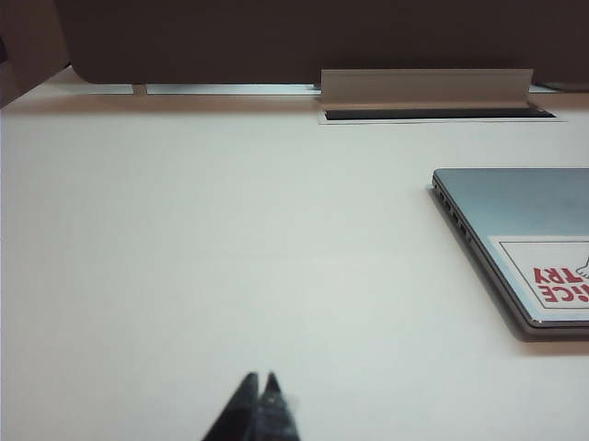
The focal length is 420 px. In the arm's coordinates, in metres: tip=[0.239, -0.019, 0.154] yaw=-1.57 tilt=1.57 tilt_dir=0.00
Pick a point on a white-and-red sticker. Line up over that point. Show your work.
White-and-red sticker: at (548, 266)
Where the gripper would land: below the picture
Error right in the picture ≈ 0.194 m
Error up in the picture ≈ 0.201 m
Picture right, in the arm's axes = (cos(yaw), sin(yaw)) = (cos(-1.57), sin(-1.57)) = (0.001, -1.000)
Picture up, in the arm's axes = (-sin(yaw), cos(yaw)) = (1.000, 0.001)
Move = error right × picture right + error up × picture up = 0.194 × (0.001, -1.000) + 0.201 × (1.000, 0.001) = (0.201, -0.194) m
New position = tip + move = (0.239, -0.019) + (0.201, -0.194) = (0.440, -0.213) m
Distance to move = √(0.201² + (-0.194)²) = 0.279 m
Lined up to begin with (within 0.02 m)? 0.279 ≥ 0.02, so no
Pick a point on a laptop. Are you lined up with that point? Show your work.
Laptop: at (520, 218)
Where the gripper would land: below the picture
Error right in the picture ≈ 0.202 m
Error up in the picture ≈ 0.270 m
Picture right, in the arm's axes = (cos(yaw), sin(yaw)) = (cos(-1.57), sin(-1.57)) = (0.001, -1.000)
Picture up, in the arm's axes = (-sin(yaw), cos(yaw)) = (1.000, 0.001)
Move = error right × picture right + error up × picture up = 0.202 × (0.001, -1.000) + 0.270 × (1.000, 0.001) = (0.270, -0.202) m
New position = tip + move = (0.239, -0.019) + (0.270, -0.202) = (0.509, -0.221) m
Distance to move = √(0.270² + (-0.202)²) = 0.337 m
Lined up (within 0.02 m)? 0.337 ≥ 0.02, so no
